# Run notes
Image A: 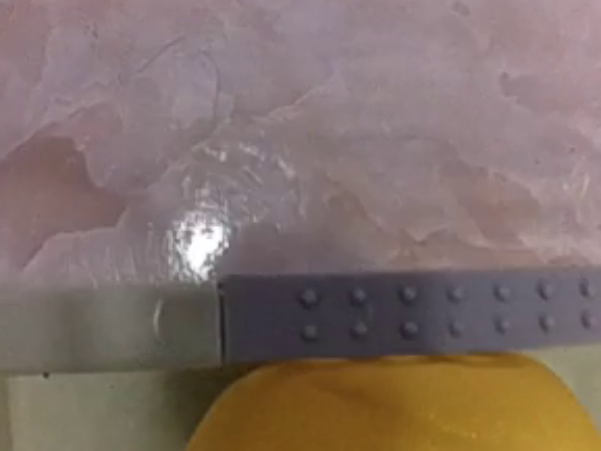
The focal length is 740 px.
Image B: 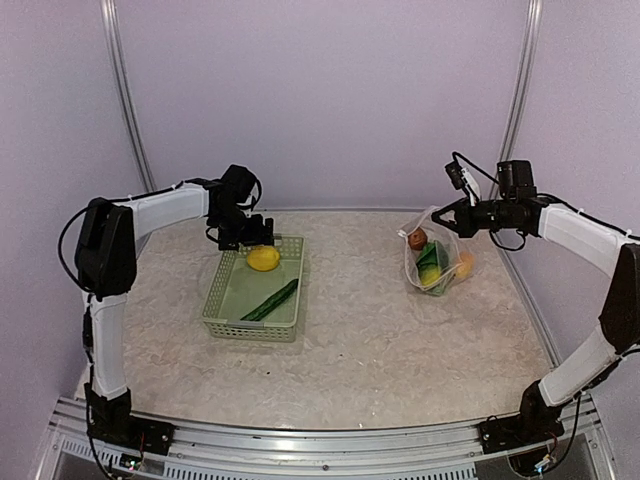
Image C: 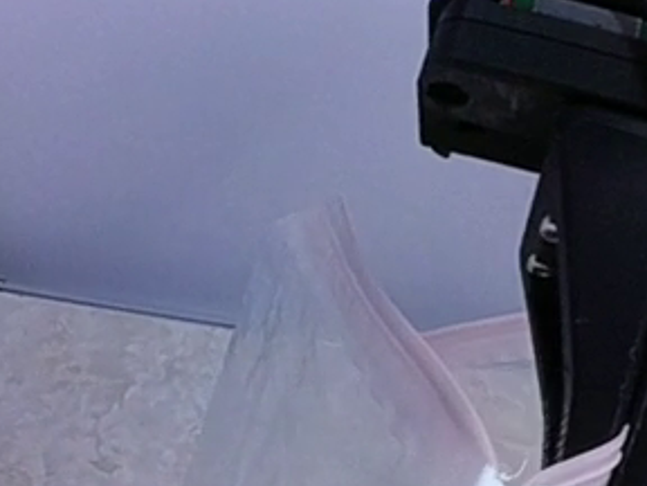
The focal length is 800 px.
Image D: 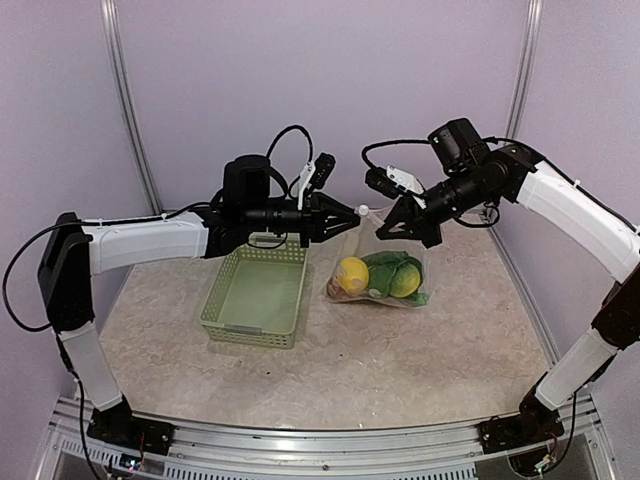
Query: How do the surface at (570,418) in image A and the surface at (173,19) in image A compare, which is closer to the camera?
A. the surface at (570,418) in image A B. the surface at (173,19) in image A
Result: A
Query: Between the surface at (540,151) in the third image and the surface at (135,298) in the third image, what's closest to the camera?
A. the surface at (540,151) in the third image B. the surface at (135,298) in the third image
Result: A
